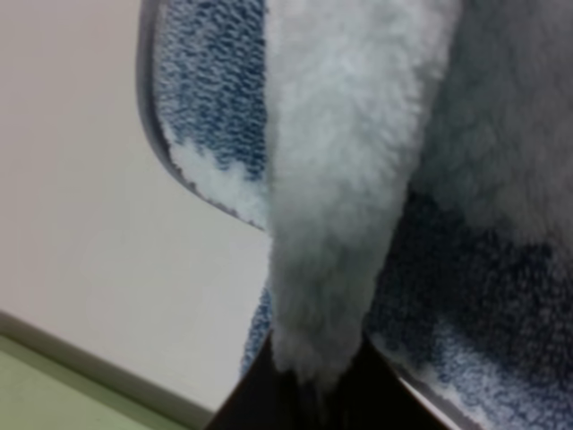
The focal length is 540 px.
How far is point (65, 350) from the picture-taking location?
269 mm

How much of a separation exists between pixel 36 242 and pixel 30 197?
0.075ft

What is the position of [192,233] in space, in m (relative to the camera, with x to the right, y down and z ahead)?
(-0.035, 0.009, 0.208)

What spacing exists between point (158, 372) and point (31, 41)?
0.146 meters

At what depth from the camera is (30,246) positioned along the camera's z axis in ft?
0.820

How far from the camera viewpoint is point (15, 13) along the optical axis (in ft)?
0.649

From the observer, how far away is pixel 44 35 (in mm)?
196

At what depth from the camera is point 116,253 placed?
0.231 m

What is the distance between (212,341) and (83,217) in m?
0.075

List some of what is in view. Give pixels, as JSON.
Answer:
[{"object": "grey hem", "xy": [148, 117]}]

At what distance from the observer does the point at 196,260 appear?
8.41 inches

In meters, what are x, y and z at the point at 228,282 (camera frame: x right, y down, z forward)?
(-0.022, 0.028, 0.211)

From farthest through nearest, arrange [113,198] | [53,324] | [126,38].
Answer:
[53,324] → [113,198] → [126,38]

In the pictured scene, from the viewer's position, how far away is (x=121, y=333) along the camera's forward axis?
0.248 metres

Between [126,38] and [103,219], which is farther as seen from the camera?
[103,219]

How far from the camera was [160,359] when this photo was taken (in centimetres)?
24.4

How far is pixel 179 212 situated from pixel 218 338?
0.057 meters

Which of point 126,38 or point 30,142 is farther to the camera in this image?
point 30,142
